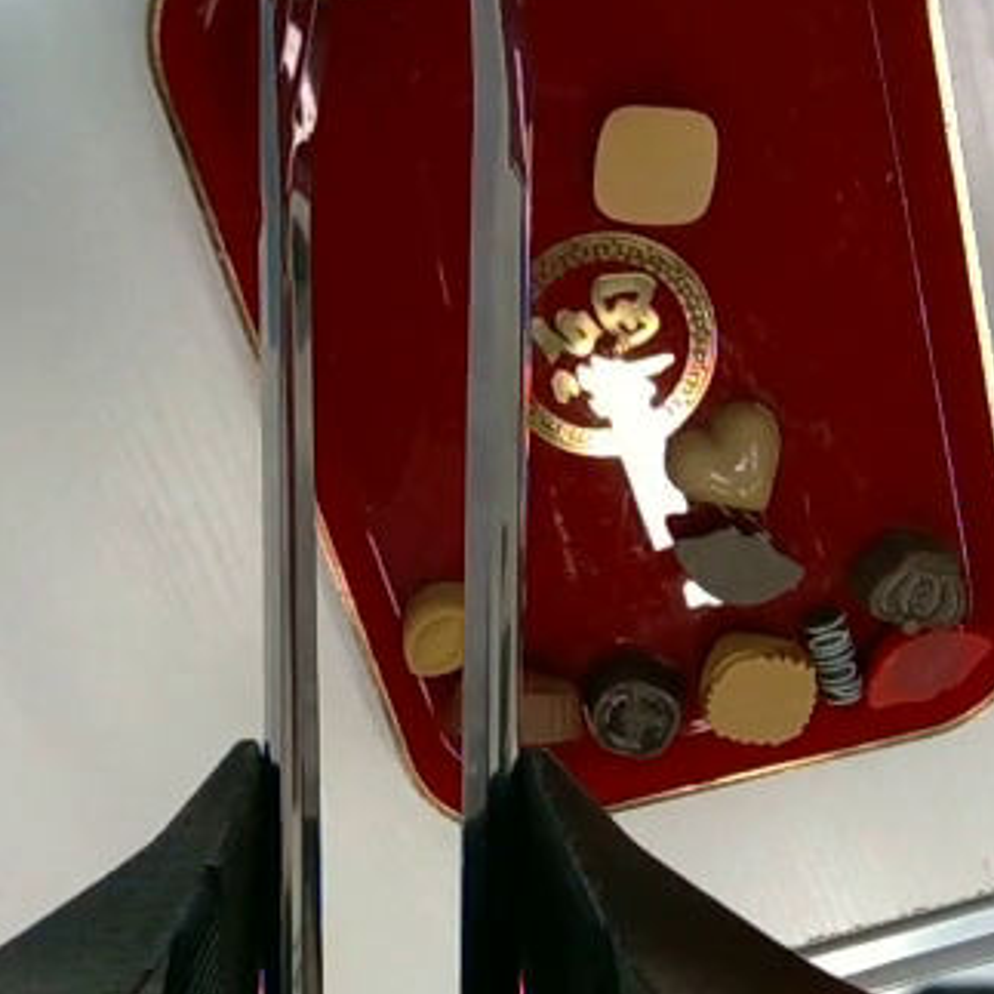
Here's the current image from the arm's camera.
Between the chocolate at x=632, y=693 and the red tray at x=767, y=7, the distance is seventeen centimetres.
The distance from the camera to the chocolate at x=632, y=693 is thirty-three centimetres.
